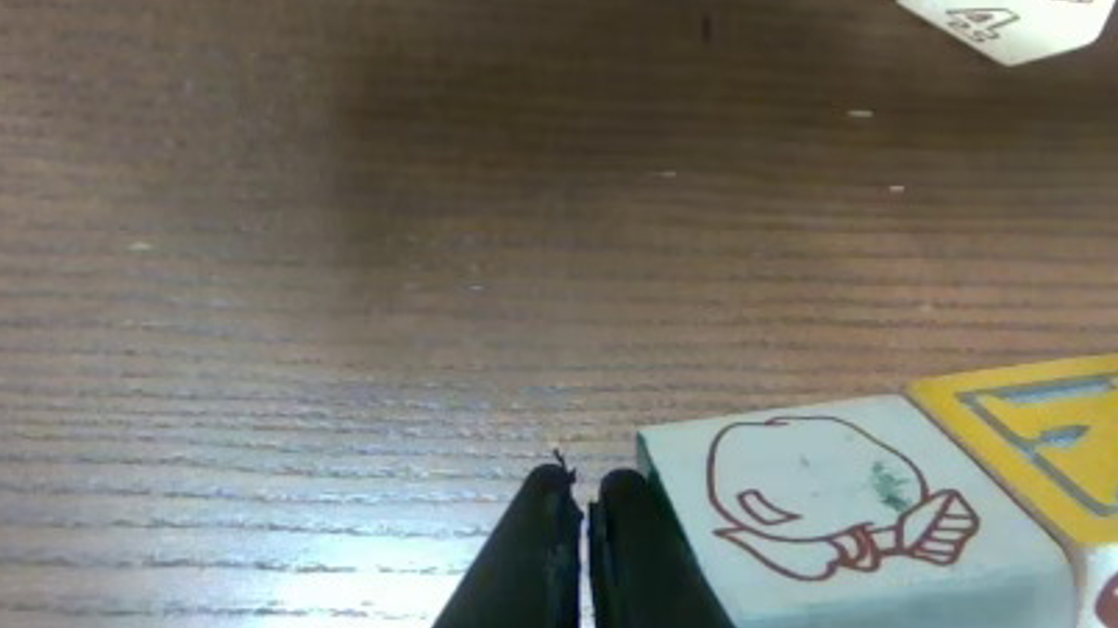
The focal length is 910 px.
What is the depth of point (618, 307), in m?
0.18
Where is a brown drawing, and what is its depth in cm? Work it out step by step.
Position in the image: (824, 501)
Endpoints: (710, 498), (963, 498)
Size in pixels = 963 - 710 = 253 px
True size ≈ 2.5 cm
Depth = focal length × true size / size in pixels = 910 × 2.5 / 253 = 9.0 cm
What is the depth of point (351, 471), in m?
0.17
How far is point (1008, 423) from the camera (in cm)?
9.9
